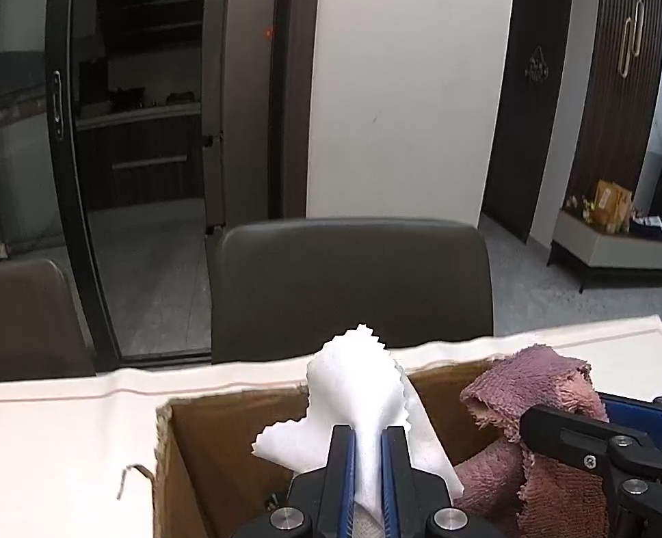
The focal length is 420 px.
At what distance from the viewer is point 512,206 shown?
2.908 metres

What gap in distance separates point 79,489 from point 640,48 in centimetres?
302.2

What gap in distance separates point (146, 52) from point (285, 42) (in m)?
2.458

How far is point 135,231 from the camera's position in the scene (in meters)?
2.690

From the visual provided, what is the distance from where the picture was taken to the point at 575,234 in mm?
2176

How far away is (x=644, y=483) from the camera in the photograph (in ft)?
0.233

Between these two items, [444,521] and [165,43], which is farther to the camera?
[165,43]

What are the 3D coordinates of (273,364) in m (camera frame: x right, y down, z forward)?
(-0.063, 0.102, 0.443)

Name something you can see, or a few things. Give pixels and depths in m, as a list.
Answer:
- towel (529, 385): 0.143 m
- open cardboard box (181, 469): 0.181 m
- white cloth (355, 400): 0.125 m

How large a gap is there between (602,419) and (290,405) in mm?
144

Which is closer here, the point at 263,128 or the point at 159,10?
the point at 263,128

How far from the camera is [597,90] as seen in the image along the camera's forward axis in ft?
6.443

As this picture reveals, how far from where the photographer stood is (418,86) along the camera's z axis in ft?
3.724

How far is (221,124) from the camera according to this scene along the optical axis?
1.311 metres

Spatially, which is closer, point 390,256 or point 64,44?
point 390,256

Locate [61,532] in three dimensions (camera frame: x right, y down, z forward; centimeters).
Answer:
(-22.9, 20.0, 23.9)

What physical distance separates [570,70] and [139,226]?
3033 mm

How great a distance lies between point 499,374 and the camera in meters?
0.156
